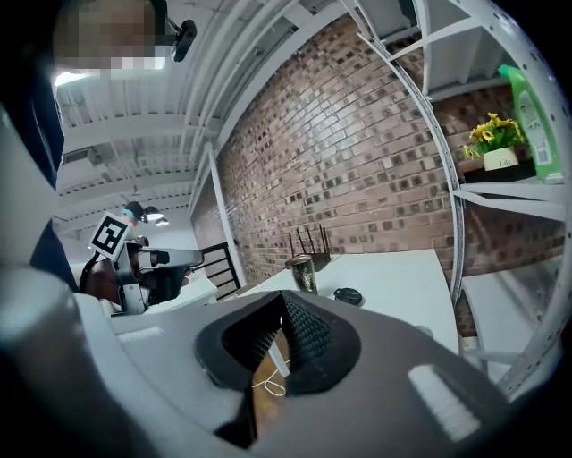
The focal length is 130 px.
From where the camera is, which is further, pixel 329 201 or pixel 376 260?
pixel 329 201

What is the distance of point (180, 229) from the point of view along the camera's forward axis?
3.812 meters

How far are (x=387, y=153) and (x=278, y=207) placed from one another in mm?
867

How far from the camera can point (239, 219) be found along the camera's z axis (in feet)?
5.743

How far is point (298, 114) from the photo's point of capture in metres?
0.789

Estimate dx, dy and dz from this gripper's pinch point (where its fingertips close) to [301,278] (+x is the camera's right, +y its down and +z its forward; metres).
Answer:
(0.063, 0.125, 0.317)

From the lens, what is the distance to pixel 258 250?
155.5 centimetres

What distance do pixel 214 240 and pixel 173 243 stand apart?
7.152 feet

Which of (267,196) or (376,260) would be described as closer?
(376,260)

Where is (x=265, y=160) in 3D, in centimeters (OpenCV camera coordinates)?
(-17.0, -57.9, 113.3)

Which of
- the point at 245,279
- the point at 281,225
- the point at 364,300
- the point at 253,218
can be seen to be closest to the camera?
the point at 364,300

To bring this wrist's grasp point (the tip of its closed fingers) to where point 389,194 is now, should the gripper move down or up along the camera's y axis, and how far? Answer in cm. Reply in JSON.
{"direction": "up", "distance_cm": 20.3}

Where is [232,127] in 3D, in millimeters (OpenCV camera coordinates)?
(-654, -1226, 1410)

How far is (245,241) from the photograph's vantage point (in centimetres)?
176.0

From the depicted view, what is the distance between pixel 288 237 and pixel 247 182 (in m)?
0.784

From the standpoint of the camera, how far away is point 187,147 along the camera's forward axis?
1.815 metres

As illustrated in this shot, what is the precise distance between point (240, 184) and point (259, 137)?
605mm

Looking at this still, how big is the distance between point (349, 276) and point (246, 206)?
132.4cm

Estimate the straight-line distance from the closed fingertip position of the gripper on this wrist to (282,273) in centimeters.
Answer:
72.5

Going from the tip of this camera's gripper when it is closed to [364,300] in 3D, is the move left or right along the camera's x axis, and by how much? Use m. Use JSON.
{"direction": "right", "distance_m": 0.265}

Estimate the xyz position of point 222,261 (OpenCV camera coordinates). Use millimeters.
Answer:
(-979, 575, 1942)

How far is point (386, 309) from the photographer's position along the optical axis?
28.6cm

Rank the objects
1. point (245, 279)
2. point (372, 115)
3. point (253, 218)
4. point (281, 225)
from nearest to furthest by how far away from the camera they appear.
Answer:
point (372, 115), point (281, 225), point (253, 218), point (245, 279)

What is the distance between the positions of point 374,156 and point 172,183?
370.8cm

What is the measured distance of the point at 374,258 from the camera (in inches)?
23.87

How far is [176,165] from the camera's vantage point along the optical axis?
87.49 inches
